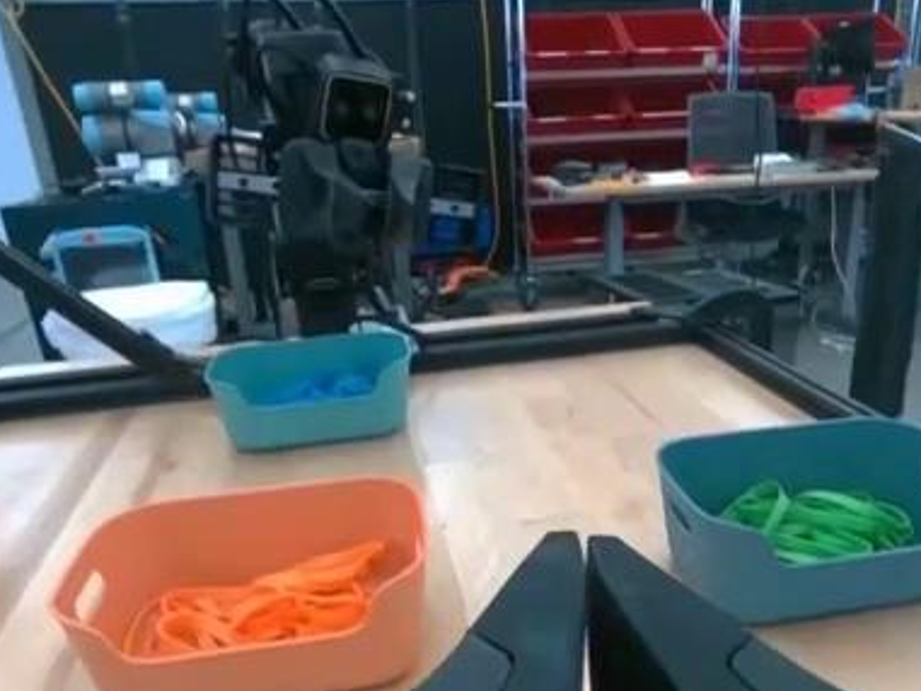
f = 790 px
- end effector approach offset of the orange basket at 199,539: 25 cm
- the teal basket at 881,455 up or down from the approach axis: down
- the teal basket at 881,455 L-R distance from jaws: right 20 cm
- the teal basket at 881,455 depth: 44 cm
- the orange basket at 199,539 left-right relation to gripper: left
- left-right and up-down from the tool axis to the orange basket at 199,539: left 17 cm; down 13 cm
